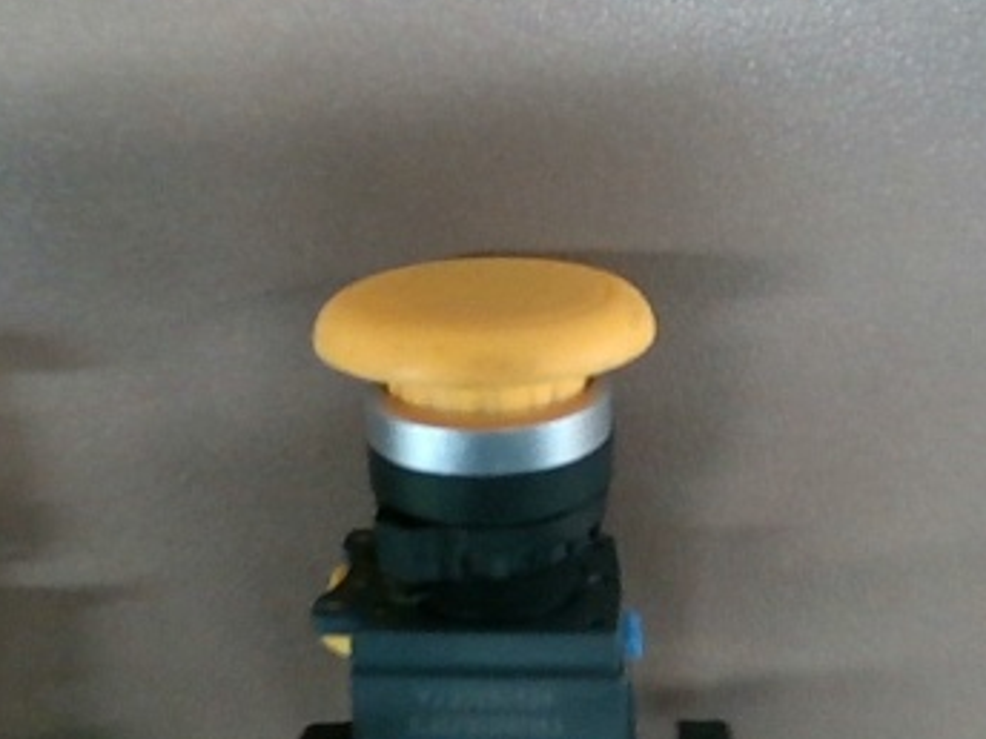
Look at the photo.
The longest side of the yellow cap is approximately 0.038 meters.
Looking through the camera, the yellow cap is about 0.121 meters away.
